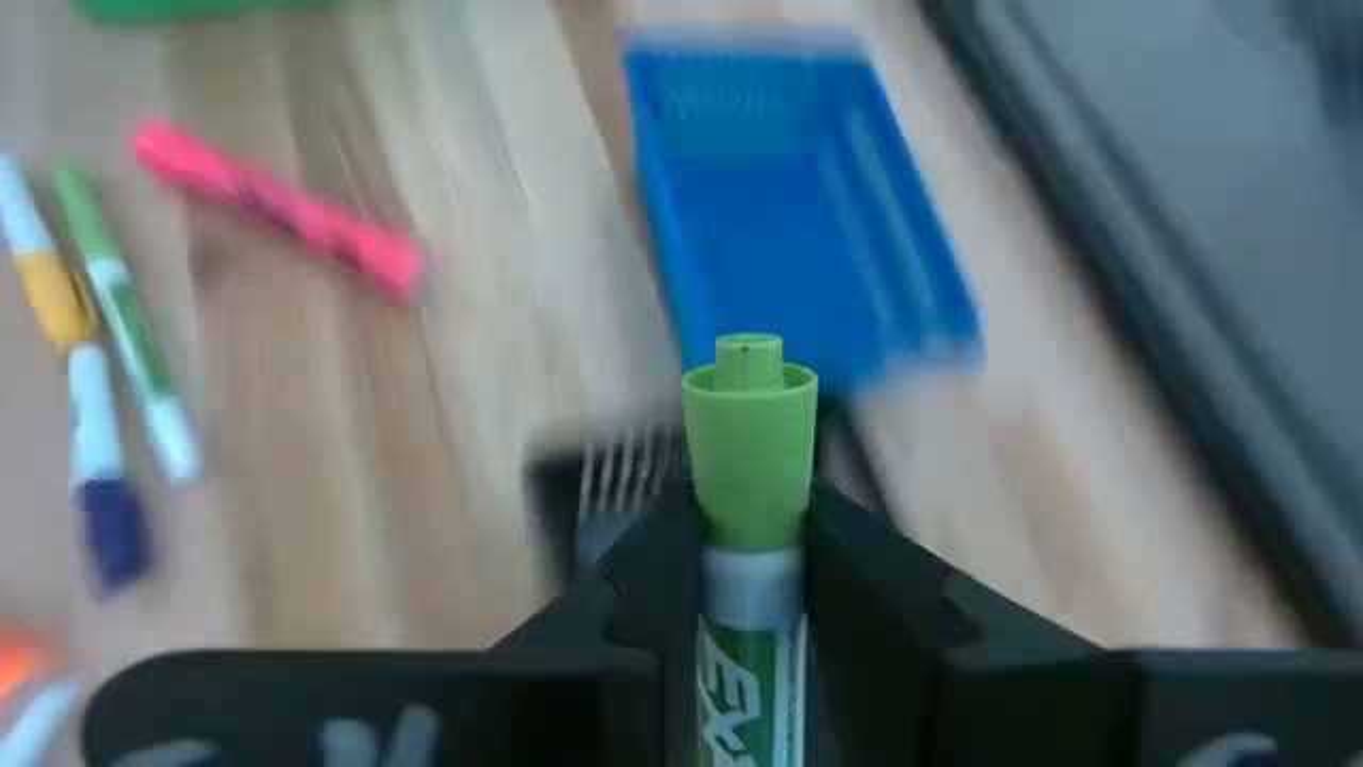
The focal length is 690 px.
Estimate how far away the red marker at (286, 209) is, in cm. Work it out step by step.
Physical size ≈ 12.1 cm
Endpoints: (137, 135), (421, 277)
Size in the image = √((421 − 137)² + (277 − 135)²) = 318 px
Distance = focal length × physical size / size in the image = 690 × 12.1 / 318 = 26.3 cm
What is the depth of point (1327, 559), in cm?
31.5
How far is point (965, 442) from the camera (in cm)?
30.8
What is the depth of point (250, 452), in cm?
23.7
